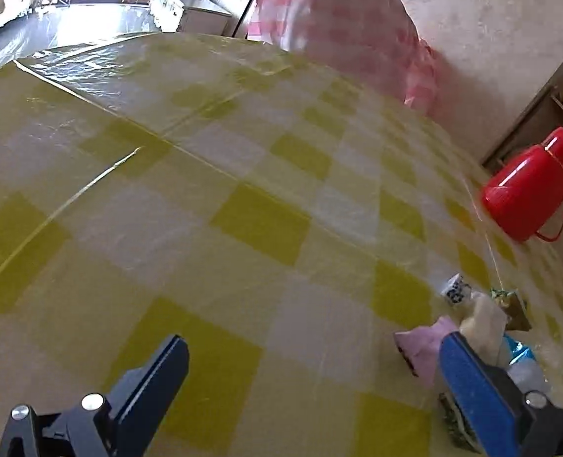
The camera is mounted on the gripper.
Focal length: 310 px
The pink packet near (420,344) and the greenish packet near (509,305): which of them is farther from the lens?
The greenish packet
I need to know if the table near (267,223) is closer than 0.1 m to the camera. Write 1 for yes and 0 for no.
0
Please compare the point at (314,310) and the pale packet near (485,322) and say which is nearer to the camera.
The point at (314,310)
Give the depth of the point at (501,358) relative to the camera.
17.6 cm
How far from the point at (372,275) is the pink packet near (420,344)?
6.8 cm
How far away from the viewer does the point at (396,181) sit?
34.0 cm
